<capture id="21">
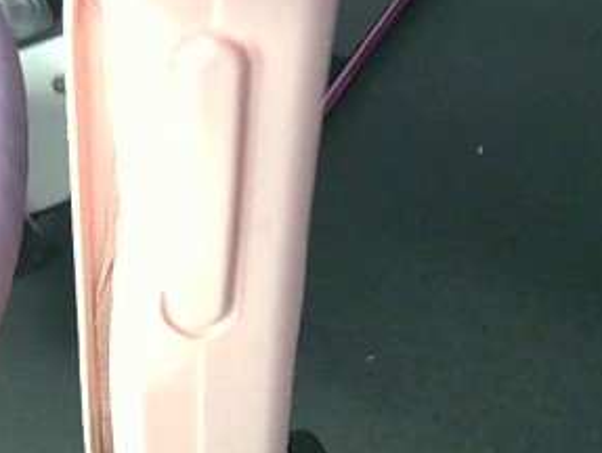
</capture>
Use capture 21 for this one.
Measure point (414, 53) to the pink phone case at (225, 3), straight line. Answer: 28.0 cm
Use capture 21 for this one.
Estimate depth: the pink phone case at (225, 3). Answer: 5.0 cm
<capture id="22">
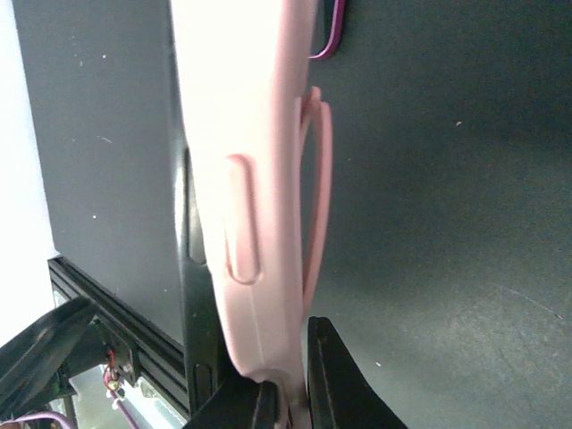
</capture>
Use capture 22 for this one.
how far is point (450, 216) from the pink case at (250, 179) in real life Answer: 14.6 cm
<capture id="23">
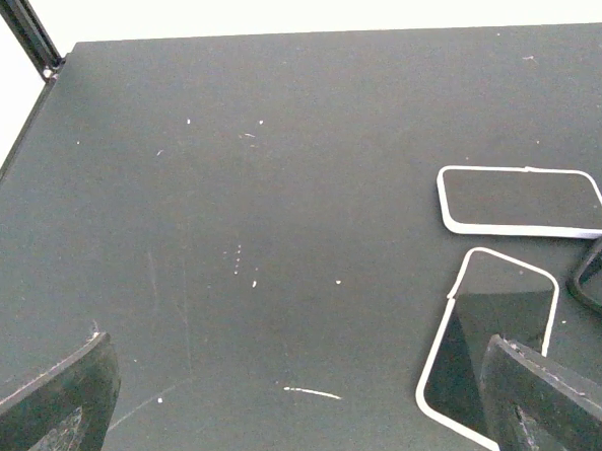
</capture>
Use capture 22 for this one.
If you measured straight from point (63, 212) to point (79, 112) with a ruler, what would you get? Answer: 21.9 cm
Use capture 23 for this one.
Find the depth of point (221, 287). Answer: 34.6 cm
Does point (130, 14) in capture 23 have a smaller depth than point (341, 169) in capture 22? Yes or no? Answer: no
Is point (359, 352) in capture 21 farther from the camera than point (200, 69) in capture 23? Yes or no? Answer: no
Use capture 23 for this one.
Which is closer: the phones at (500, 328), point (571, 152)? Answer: the phones at (500, 328)
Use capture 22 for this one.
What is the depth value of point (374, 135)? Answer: 18.3 cm
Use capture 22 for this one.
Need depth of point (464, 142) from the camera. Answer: 15.4 cm
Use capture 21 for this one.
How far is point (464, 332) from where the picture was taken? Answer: 27.9 cm
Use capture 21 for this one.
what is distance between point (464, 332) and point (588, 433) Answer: 4.7 cm
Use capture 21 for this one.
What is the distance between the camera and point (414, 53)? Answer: 32.1 cm
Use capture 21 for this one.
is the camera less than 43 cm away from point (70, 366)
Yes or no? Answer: yes
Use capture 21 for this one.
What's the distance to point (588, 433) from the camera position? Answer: 25.7 cm
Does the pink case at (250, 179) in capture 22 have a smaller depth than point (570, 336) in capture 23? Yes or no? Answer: yes
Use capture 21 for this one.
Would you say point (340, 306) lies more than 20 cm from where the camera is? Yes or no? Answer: yes
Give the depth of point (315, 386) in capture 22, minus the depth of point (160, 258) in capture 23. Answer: -29.6 cm
